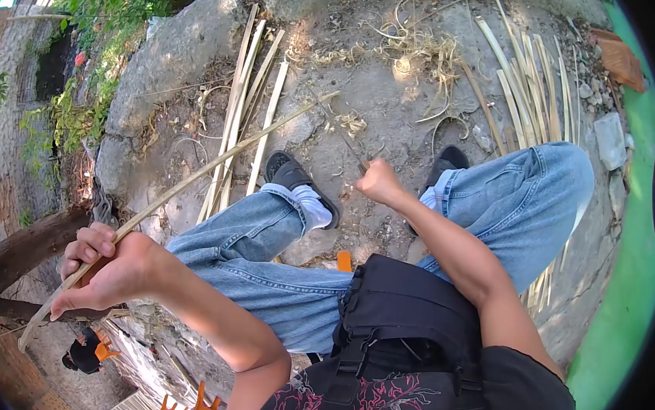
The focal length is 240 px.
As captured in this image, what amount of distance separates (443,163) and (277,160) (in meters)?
0.470

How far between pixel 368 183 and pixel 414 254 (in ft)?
1.234

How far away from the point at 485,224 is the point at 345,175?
427mm

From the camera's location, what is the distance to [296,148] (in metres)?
0.688

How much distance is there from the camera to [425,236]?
37.3 centimetres

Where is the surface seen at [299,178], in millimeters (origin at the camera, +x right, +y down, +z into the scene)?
(-79, -72, 657)

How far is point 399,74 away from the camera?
1.947ft

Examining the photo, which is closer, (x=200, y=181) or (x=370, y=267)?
(x=370, y=267)

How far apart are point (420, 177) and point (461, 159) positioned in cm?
13.7

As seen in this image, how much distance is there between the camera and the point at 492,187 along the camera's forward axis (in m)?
0.365

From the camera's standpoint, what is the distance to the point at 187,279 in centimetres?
20.7

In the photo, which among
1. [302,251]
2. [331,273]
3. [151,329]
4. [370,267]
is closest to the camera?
[370,267]

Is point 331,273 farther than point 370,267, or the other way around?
point 331,273

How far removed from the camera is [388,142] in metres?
0.650

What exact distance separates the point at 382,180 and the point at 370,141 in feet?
0.911

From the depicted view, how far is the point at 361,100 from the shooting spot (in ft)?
2.089

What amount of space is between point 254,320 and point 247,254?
0.451ft

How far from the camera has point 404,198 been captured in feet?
1.299

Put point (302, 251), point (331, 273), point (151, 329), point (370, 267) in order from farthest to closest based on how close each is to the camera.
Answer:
point (151, 329)
point (302, 251)
point (331, 273)
point (370, 267)

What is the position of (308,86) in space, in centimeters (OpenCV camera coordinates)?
(-5.2, -35.3, 64.5)

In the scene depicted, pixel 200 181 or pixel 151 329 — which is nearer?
pixel 200 181

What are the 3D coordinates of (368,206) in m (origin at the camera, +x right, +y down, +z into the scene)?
(0.119, 0.004, 0.688)

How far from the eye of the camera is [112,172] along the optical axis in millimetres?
709
